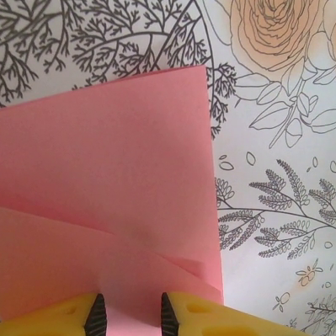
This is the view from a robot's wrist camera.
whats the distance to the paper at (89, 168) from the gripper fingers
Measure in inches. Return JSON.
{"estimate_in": 1.7}
